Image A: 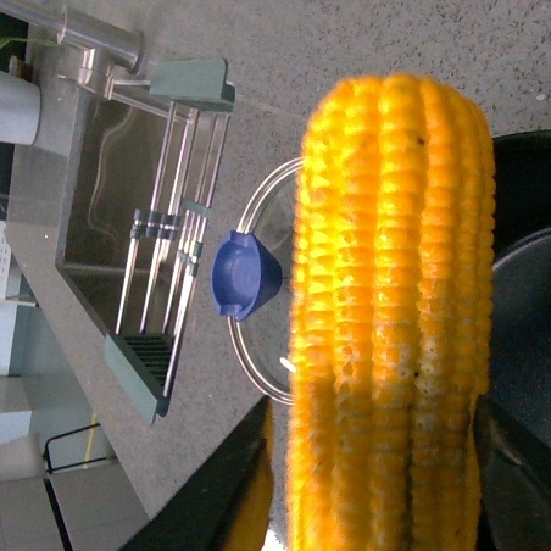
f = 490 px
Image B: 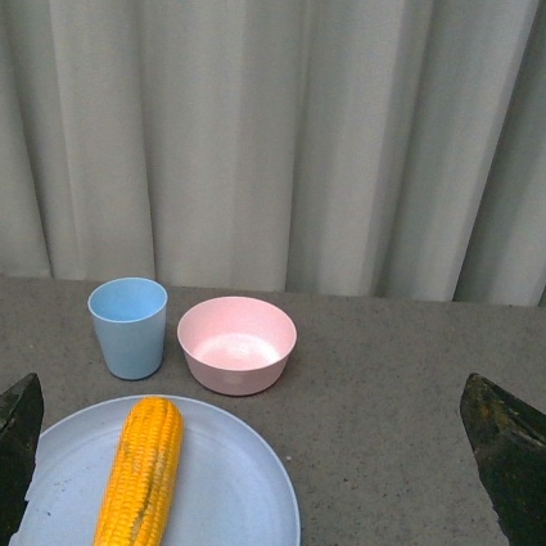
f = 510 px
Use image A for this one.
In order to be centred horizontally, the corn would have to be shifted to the left.
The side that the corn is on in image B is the left.
